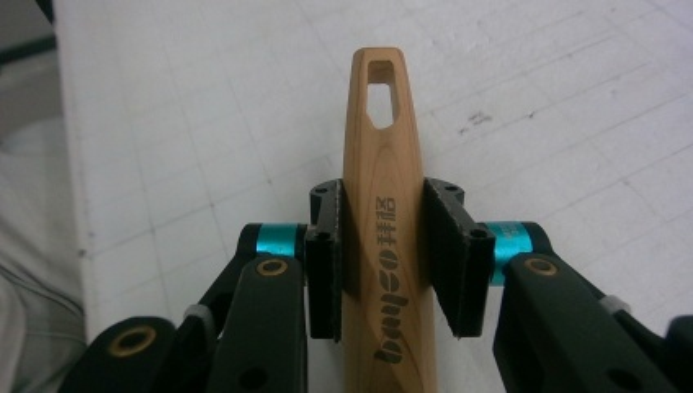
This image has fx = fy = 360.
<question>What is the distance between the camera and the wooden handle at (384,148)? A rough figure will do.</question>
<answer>Estimated at 9 cm.</answer>
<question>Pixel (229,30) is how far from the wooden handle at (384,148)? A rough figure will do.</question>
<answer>My estimate is 14 cm.</answer>
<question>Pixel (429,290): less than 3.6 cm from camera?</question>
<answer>nope</answer>
